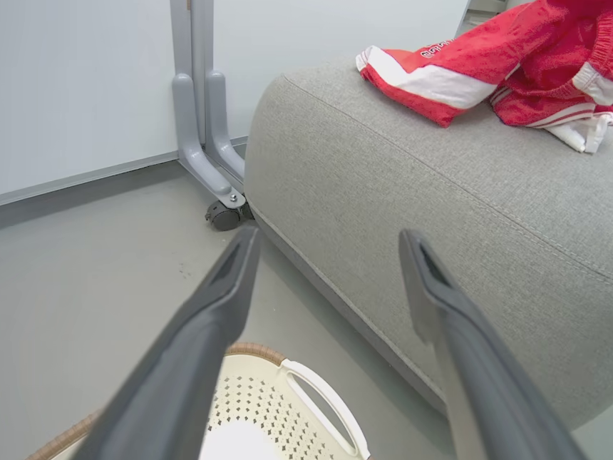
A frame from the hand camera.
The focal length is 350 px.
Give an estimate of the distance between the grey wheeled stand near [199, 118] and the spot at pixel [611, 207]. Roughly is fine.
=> Around 68 centimeters.
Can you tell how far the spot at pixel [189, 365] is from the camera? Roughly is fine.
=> Around 7 centimeters.
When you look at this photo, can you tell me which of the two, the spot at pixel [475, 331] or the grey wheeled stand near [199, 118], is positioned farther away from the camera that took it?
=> The grey wheeled stand near [199, 118].
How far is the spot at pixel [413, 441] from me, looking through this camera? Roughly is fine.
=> Around 46 centimeters.
